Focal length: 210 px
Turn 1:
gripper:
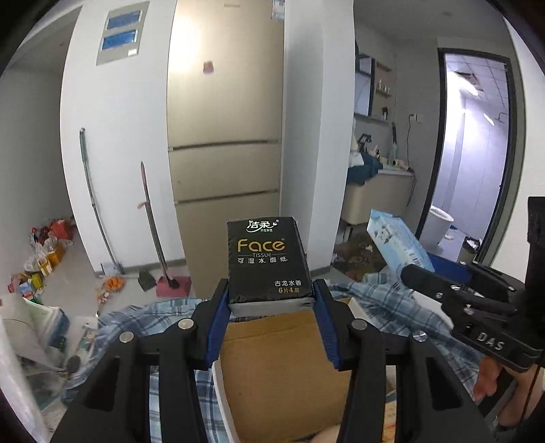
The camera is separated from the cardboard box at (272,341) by 11.9 inches.
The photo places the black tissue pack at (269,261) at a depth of 4.8 inches.
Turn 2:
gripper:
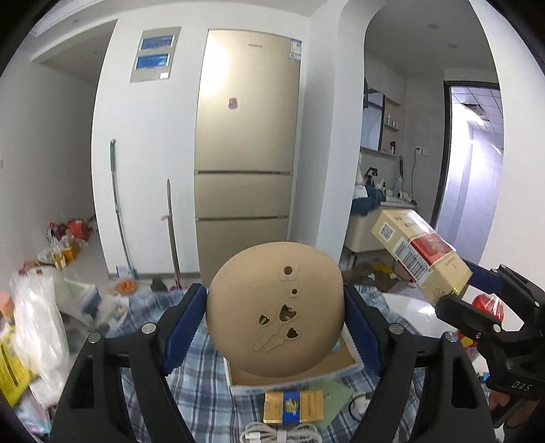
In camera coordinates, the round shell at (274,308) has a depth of 4.2 inches.
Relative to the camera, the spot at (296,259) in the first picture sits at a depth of 4.9 inches.
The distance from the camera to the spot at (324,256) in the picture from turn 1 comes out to 60.7 inches.
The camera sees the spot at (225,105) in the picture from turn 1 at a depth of 30.4 inches.
